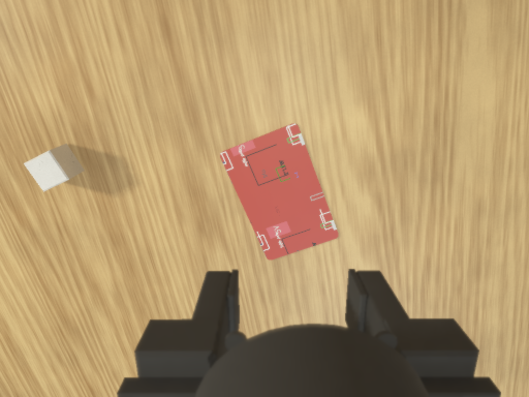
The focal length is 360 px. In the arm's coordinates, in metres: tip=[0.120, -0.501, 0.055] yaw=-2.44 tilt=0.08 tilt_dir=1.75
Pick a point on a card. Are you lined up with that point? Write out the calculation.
Card: pixel (280, 191)
Where the gripper would land: (287, 192)
Error right in the image: about -0.005 m
Error up in the image: about 0.002 m
Image right, in the arm's axes = (cos(yaw), sin(yaw)) = (cos(-2.44), sin(-2.44)) = (-0.764, -0.645)
Image up, in the arm's axes = (-sin(yaw), cos(yaw)) = (0.645, -0.764)
Move = error right * image right + error up * image up = -0.005 * (-0.764, -0.645) + 0.002 * (0.645, -0.764) = (0.005, 0.002) m
Goal = tip + move = (0.120, -0.501) + (0.005, 0.002) = (0.125, -0.499) m
Length of the move = sqrt(0.005^2 + 0.002^2) = 0.005 m
Lined up (within 0.02 m)? 0.005 < 0.02, so yes
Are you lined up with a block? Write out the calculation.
Block: pixel (54, 166)
Where the gripper would land: (287, 192)
Error right in the image: about -0.143 m
Error up in the image: about 0.023 m
Image right, in the arm's axes = (cos(yaw), sin(yaw)) = (cos(-2.44), sin(-2.44)) = (-0.764, -0.645)
Image up, in the arm's axes = (-sin(yaw), cos(yaw)) = (0.645, -0.764)
Move = error right * image right + error up * image up = -0.143 * (-0.764, -0.645) + 0.023 * (0.645, -0.764) = (0.124, 0.075) m
Goal = tip + move = (0.120, -0.501) + (0.124, 0.075) = (0.244, -0.426) m
Length of the move = sqrt(0.124^2 + 0.075^2) = 0.145 m
Lined up (within 0.02 m)? 0.145 >= 0.02, so no
